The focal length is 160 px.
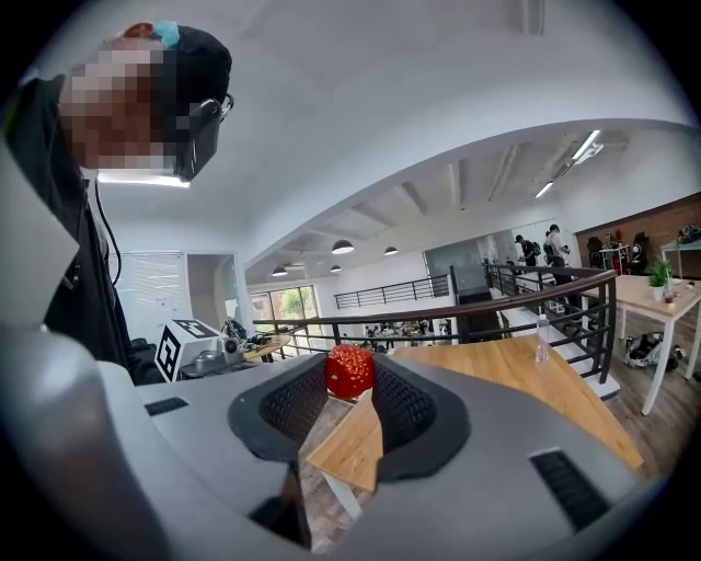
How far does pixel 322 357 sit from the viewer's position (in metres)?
0.107

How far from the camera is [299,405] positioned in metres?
0.077

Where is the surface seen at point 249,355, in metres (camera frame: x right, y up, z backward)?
(-0.972, -0.705, -1.333)

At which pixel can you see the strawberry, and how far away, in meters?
(351, 373), 0.105 meters

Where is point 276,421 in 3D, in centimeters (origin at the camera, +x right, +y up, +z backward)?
(-3.5, -6.4, -5.8)

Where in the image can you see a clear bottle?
(541, 339)

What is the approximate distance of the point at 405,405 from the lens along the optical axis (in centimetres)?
7.1

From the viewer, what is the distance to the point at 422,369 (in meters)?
0.083

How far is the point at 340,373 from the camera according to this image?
0.106 meters

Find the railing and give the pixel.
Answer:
(515, 300)

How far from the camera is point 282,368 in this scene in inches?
3.30

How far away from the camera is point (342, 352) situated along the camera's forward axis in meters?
0.113

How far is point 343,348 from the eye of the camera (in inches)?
4.53

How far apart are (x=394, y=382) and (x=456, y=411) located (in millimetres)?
39

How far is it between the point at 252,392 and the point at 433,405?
0.251 ft

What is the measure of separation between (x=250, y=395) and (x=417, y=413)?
76 mm
